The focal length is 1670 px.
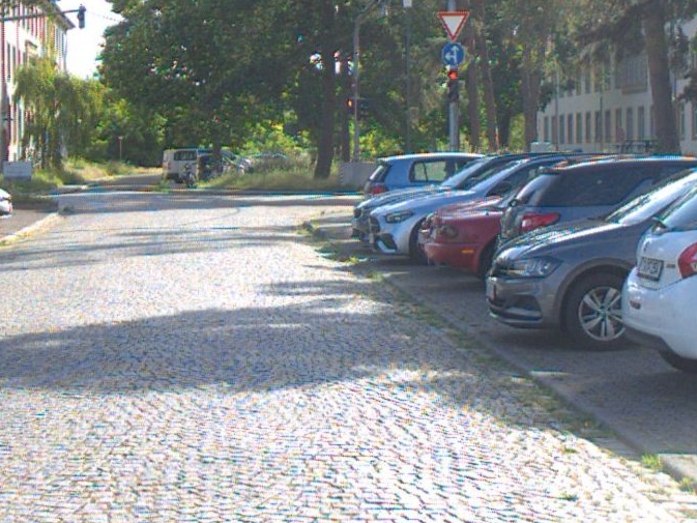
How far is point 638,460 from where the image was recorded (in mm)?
9084

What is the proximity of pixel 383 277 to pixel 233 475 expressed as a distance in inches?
550

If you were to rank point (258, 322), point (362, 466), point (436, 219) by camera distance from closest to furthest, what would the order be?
point (362, 466) < point (258, 322) < point (436, 219)

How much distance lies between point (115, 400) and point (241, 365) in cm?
189

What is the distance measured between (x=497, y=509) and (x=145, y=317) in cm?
859

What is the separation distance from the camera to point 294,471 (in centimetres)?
803

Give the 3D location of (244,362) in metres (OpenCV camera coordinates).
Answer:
(-0.76, 0.71, 12.34)

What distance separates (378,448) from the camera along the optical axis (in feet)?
28.5

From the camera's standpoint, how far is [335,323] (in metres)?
15.4

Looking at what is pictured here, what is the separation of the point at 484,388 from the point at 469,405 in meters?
0.93

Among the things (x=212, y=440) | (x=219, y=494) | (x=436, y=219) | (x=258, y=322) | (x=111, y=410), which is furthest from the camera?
(x=436, y=219)

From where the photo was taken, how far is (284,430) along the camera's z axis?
9.17 meters

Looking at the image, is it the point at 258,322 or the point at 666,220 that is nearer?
the point at 666,220

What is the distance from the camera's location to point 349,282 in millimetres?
20655

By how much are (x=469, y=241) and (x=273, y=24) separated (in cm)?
5289

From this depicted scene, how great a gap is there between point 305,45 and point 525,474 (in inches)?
2446

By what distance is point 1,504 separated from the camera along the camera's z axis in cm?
722

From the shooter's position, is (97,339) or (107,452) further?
(97,339)

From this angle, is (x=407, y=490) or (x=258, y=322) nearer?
(x=407, y=490)

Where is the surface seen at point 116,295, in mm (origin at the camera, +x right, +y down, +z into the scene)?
(-2464, 345, 17699)

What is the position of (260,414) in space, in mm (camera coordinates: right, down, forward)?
(-521, 860, 9887)

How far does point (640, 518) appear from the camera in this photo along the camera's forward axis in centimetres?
749

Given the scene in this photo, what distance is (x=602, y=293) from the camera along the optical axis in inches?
541
